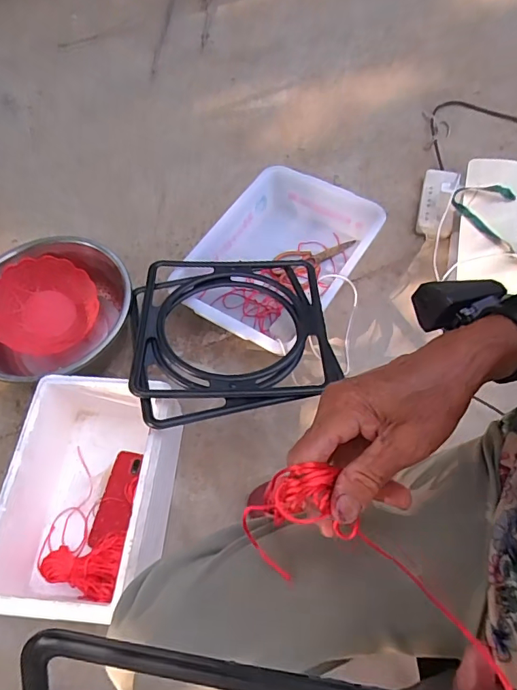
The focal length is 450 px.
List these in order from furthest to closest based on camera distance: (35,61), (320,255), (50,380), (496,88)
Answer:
1. (35,61)
2. (496,88)
3. (320,255)
4. (50,380)

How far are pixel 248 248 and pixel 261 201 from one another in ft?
0.367

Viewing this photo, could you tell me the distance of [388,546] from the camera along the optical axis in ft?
1.104

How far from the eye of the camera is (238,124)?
4.170 ft

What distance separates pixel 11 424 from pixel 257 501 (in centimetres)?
49.7

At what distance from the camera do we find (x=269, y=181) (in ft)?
3.376

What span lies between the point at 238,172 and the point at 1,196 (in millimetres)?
607

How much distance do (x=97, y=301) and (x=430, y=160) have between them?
891 millimetres

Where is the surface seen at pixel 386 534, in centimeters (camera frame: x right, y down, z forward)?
(9.5, 14.1, 33.7)

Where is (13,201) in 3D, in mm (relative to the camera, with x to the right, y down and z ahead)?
(-619, -363, 1147)

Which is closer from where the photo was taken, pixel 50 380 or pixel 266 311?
pixel 50 380

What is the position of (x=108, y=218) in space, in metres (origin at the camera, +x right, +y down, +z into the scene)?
(-0.370, -0.311, 1.121)

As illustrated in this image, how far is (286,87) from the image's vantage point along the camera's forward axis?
132.7 cm

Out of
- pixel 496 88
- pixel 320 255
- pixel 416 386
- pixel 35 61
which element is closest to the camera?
pixel 416 386

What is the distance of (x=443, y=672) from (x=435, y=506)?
15.5 centimetres

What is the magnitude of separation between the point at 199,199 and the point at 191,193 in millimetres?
35

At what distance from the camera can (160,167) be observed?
1.158 metres

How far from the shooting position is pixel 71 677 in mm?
674

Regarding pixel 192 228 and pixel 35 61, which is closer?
pixel 192 228

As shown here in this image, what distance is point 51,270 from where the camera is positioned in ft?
3.168

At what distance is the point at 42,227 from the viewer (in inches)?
45.17

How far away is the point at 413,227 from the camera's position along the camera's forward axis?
1.081 metres

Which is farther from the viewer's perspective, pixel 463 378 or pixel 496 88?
pixel 496 88
